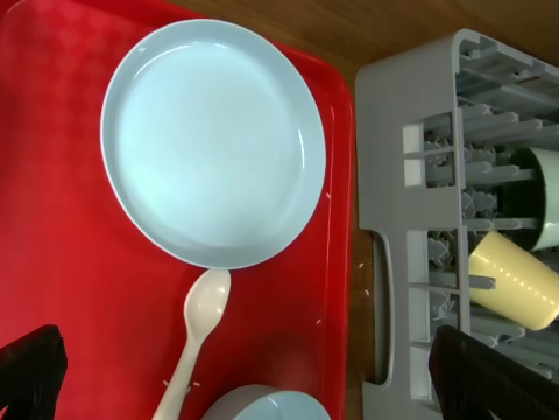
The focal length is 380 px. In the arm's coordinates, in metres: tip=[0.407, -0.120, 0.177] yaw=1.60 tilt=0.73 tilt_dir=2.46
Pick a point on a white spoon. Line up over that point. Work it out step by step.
White spoon: at (195, 333)
Spot straight below the gripper: (110, 277)
Gap right in the picture: about 0.058 m
Gap up in the picture: about -0.042 m
Picture right, in the arm's axes = (cos(yaw), sin(yaw)) = (cos(1.60), sin(1.60)) = (-0.029, 1.000)
Picture up, in the arm's axes = (-sin(yaw), cos(yaw)) = (-1.000, -0.029)
Move = gap right * picture right + gap up * picture up = 0.058 * (-0.029, 1.000) + (-0.042) * (-1.000, -0.029) = (0.040, 0.059) m
Target = tip + move = (0.407, -0.120) + (0.040, 0.059) = (0.447, -0.061) m
Distance to move = sqrt(0.040^2 + 0.059^2) = 0.071 m
Lined up before the move (within 0.02 m)? 0.071 >= 0.02, so no
